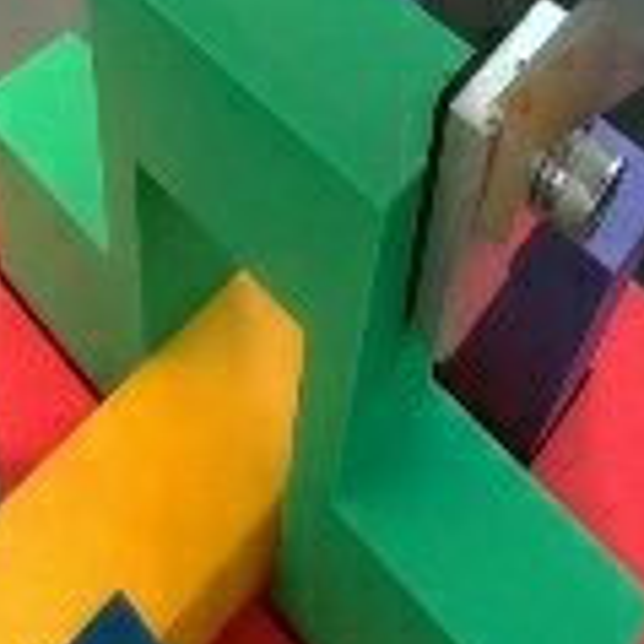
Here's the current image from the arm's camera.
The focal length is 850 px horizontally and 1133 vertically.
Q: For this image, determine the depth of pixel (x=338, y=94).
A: approximately 4.7 inches
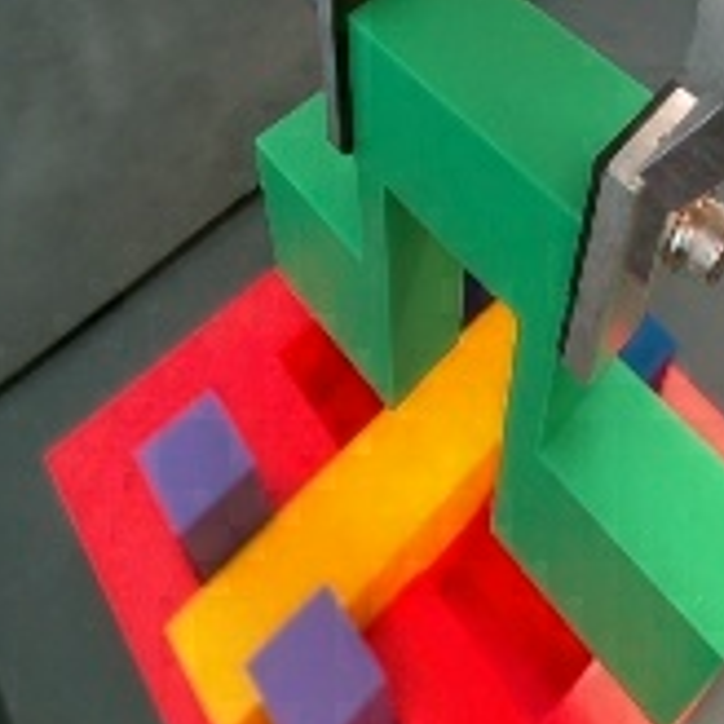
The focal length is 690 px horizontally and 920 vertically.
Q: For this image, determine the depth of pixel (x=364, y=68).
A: approximately 5.9 inches
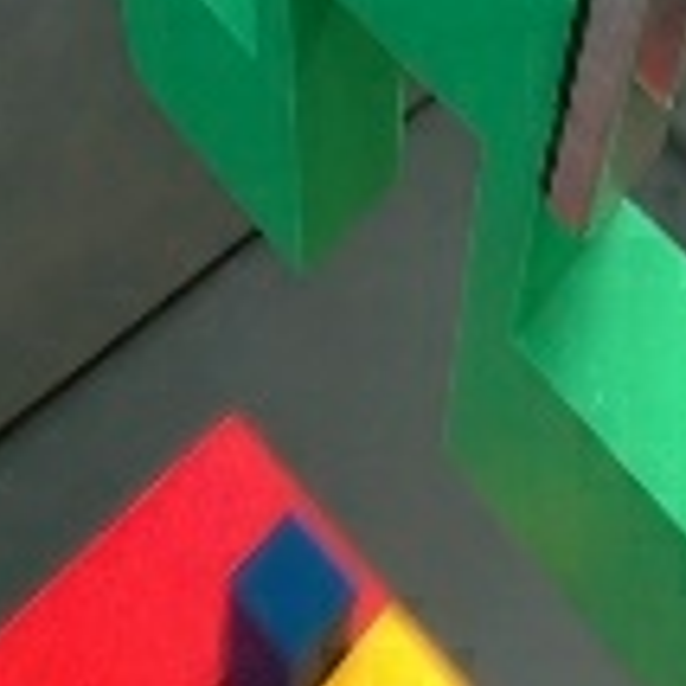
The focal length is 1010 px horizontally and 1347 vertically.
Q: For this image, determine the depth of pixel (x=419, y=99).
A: approximately 24.4 inches
